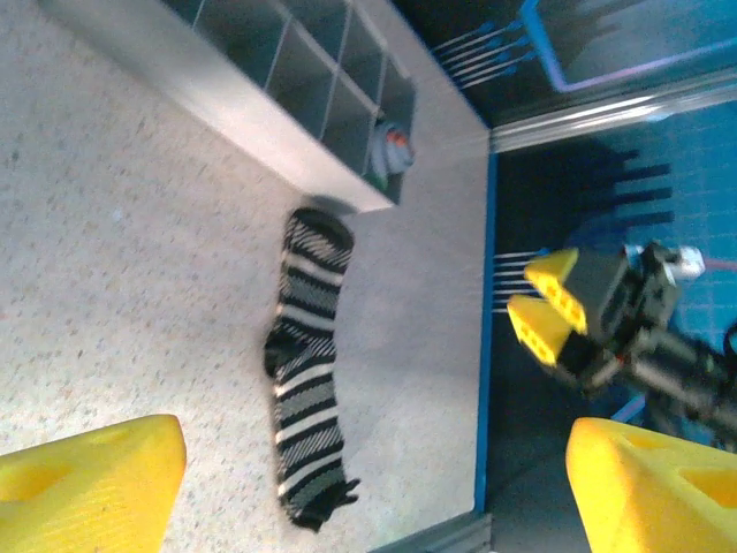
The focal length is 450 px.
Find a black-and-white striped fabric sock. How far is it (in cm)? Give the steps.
Location: (318, 242)
Edge pixels: (306, 208), (314, 530)
Span in the image = sqrt((314 - 306)^2 + (530 - 208)^2) = 322 px
Real span ≈ 29.8 cm
Distance from the camera = focal length * real span / span in the image = 450 * 29.8 / 322 = 41.6 cm
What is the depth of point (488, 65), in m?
0.762
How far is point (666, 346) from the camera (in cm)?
31.5
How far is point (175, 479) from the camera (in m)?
0.091
